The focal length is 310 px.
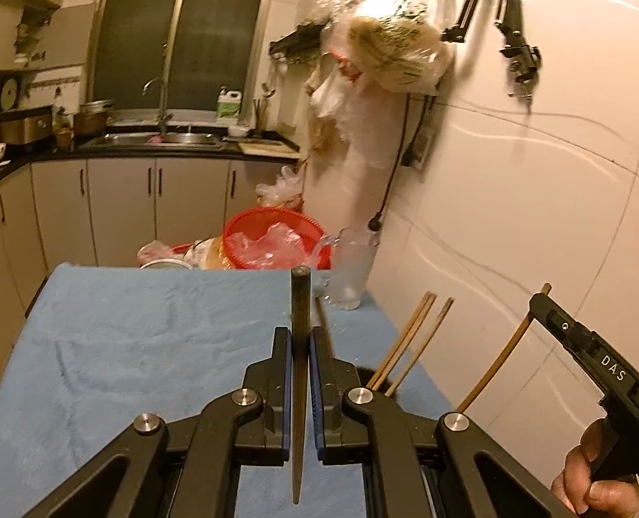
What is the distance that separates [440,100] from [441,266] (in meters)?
0.378

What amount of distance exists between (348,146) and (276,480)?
3.267ft

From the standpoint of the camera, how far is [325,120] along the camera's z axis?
1.003 metres

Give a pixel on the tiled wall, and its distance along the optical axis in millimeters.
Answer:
(550,212), 396 millimeters

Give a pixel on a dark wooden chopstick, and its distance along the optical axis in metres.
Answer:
[299,314], 0.115 metres

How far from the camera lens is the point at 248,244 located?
2.742 ft

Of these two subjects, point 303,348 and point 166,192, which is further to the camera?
point 166,192

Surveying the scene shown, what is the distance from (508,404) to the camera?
17.55 inches

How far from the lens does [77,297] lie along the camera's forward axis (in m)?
0.454

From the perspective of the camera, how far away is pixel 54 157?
1.054 meters

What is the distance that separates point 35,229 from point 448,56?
1915 millimetres

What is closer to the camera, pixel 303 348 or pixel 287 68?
pixel 303 348

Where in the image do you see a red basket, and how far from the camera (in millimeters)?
(273, 238), 902 millimeters

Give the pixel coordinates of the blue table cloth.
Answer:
(133, 349)

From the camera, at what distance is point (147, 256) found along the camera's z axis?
0.906m

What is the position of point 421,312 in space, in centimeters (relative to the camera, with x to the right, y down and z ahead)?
(12.6, 6.6, 36.5)

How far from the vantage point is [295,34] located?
117.7 cm

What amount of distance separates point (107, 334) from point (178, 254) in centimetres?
58.7

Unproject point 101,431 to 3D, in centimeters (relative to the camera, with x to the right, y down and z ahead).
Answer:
(-26.5, 21.8, 27.3)

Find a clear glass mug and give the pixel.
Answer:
(352, 271)

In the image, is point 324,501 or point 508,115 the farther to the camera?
point 508,115

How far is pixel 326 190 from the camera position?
122.2cm
